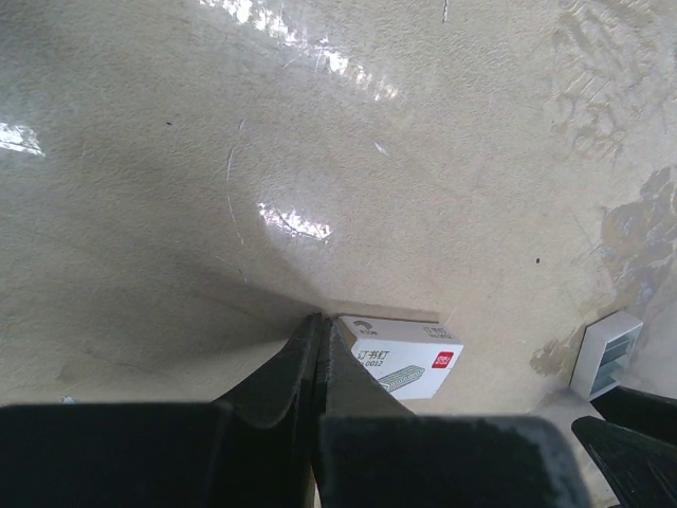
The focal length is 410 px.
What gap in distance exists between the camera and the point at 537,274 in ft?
0.640

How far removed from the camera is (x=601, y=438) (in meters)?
0.230

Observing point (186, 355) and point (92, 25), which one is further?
point (186, 355)

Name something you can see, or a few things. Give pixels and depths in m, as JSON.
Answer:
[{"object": "small white printed box", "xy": [407, 356], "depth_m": 0.156}]

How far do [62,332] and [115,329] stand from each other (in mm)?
13

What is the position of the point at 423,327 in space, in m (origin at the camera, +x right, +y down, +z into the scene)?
(0.032, 0.029, 0.170)

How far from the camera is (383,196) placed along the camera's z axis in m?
0.138

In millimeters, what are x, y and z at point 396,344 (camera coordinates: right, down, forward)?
(18, 32, 150)

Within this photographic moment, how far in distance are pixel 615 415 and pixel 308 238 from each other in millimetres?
256

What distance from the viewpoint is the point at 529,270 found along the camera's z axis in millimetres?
191

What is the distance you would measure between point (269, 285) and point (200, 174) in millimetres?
43

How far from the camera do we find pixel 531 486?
0.097ft

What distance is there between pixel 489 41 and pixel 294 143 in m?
0.069

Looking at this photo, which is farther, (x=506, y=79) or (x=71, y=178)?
(x=506, y=79)

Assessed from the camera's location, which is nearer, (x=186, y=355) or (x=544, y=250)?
(x=186, y=355)

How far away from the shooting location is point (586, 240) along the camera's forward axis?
199 millimetres

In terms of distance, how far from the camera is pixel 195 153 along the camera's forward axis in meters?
0.107

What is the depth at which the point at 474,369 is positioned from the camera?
211mm
